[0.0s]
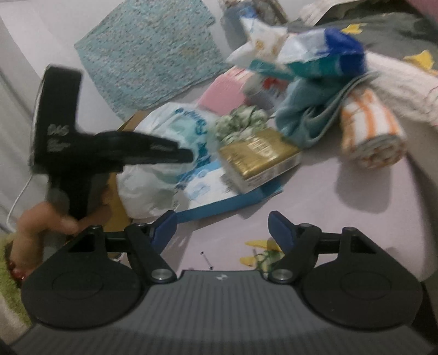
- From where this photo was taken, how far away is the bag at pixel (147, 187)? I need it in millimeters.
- Estimated at 282 millimetres.
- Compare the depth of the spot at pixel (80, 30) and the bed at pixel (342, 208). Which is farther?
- The spot at pixel (80, 30) is more distant.
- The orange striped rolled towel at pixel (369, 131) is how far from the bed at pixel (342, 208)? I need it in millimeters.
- Estimated: 69 millimetres.
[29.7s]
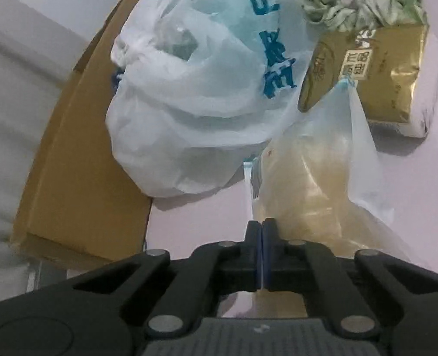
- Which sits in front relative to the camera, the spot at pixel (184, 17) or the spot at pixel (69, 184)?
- That would be the spot at pixel (184, 17).
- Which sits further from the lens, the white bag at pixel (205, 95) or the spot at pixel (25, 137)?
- The spot at pixel (25, 137), by depth.
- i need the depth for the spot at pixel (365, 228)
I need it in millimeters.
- Estimated at 105 millimetres.
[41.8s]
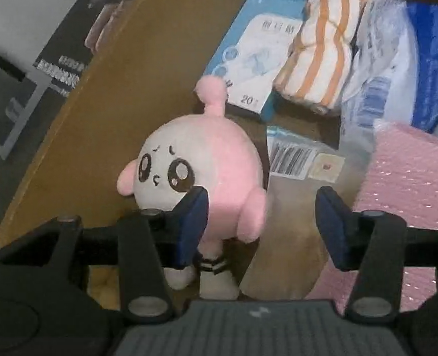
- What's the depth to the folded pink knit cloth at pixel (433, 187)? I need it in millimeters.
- It's 160 millimetres away.
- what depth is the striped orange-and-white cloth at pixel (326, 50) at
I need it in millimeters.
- Approximately 249 millimetres.
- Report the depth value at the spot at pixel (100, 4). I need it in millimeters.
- The depth is 604 millimetres.
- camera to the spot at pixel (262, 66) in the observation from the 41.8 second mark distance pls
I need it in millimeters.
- That's 294 millimetres.
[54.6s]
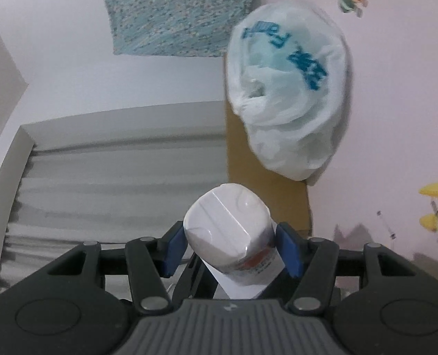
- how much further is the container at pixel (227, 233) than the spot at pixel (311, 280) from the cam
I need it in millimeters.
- The container at pixel (227, 233) is 51 millimetres farther back.
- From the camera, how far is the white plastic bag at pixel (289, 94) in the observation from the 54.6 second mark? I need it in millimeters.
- I'd estimate 212 millimetres.
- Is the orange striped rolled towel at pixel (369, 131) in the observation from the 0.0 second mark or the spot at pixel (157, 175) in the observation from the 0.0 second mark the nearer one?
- The orange striped rolled towel at pixel (369, 131) in the observation from the 0.0 second mark.
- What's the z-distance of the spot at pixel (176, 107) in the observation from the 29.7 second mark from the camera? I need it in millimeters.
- 209 millimetres from the camera.
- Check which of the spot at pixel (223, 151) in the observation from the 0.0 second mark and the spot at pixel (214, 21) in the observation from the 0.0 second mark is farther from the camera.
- The spot at pixel (214, 21) in the observation from the 0.0 second mark.
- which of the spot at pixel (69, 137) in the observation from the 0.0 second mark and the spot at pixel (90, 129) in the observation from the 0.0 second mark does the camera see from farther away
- The spot at pixel (90, 129) in the observation from the 0.0 second mark, it's more distant.
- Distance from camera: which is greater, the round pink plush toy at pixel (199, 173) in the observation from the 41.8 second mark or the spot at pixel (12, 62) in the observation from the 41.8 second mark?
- The spot at pixel (12, 62) in the observation from the 41.8 second mark.
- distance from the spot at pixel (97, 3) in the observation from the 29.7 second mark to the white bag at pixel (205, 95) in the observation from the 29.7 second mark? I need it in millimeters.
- Around 1854 millimetres.
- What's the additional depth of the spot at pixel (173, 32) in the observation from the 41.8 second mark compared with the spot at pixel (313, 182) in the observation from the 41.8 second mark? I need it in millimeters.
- 77 millimetres more distance.
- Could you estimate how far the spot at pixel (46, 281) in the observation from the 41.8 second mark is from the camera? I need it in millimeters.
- Close to 66 millimetres.
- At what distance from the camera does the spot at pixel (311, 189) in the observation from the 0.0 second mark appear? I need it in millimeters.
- About 180 millimetres.
